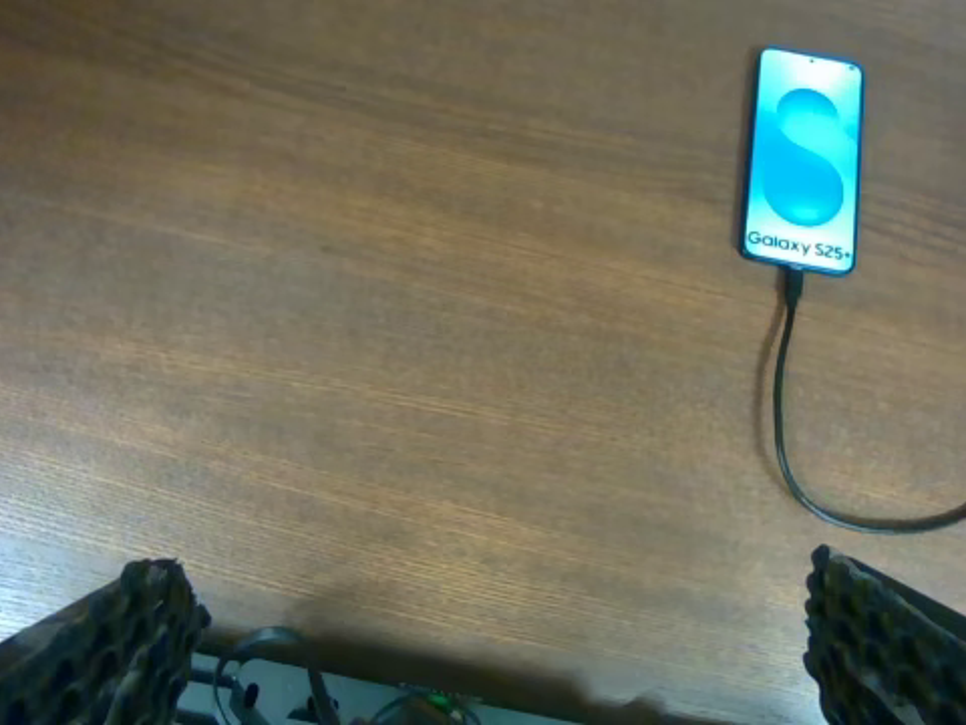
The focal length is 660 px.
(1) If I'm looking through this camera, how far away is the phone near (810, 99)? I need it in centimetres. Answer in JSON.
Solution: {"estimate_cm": 44.0}
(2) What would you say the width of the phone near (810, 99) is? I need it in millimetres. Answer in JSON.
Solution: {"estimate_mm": 75}
